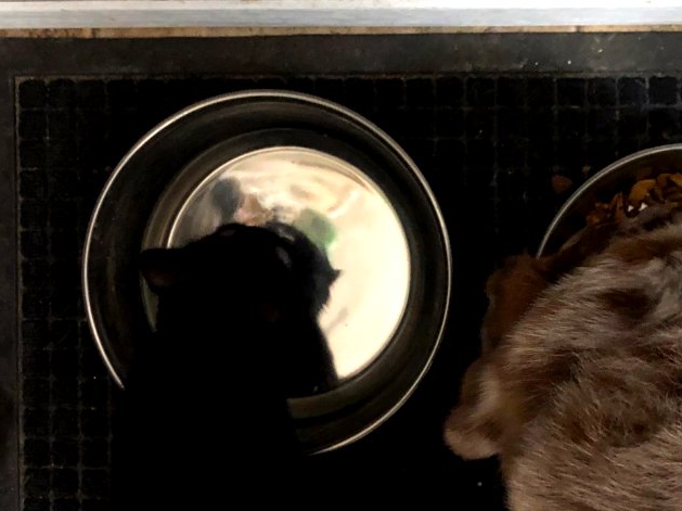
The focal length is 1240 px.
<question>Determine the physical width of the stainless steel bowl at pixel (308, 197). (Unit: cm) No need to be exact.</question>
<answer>approximately 26 centimeters</answer>
